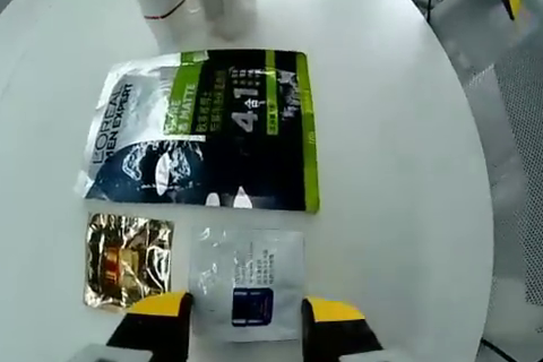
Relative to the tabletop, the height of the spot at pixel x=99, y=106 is 0 inches.
